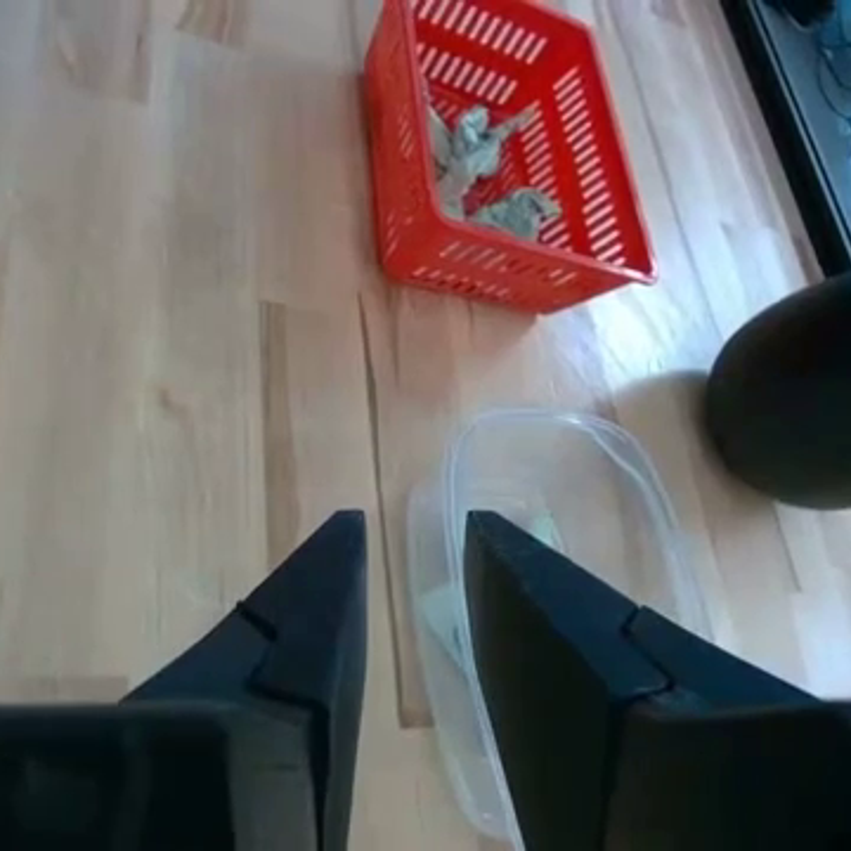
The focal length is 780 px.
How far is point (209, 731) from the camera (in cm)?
3.6
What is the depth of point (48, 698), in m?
0.208
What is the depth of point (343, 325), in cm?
30.6
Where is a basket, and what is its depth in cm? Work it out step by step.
Position in the image: (497, 55)
Endpoints: (372, 163), (620, 144)
Span in pixels = √((620 - 372)² + (163 - 144)²) = 249 px
True span ≈ 11.5 cm
Distance = focal length · true span / span in pixels = 780 · 11.5 / 249 = 36.0 cm
